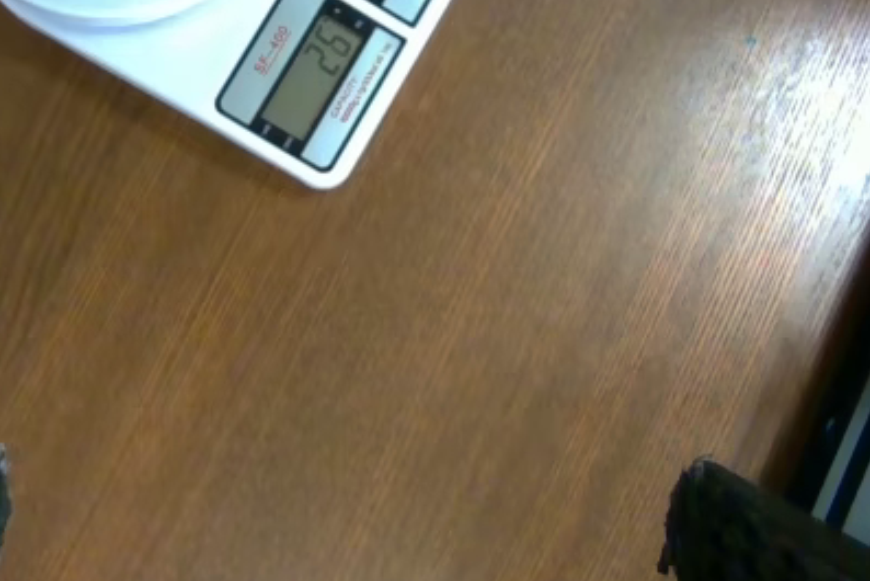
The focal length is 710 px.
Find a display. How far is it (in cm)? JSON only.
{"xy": [327, 53], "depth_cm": 30.0}
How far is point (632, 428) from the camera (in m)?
0.302
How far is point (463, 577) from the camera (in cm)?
29.6
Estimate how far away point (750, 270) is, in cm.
30.9
